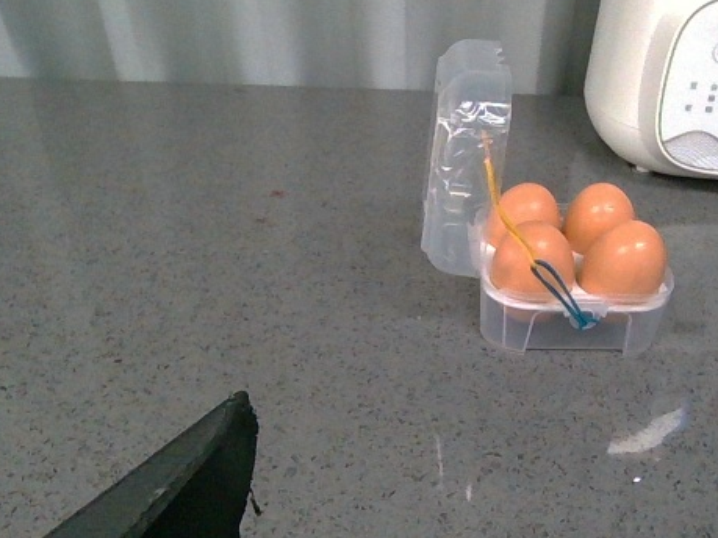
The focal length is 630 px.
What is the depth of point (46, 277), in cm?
36.4
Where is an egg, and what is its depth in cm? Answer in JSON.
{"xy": [603, 205], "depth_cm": 34.7}
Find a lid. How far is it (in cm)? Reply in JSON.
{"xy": [474, 75], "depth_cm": 26.9}
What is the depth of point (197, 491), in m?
0.080
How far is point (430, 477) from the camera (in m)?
0.253
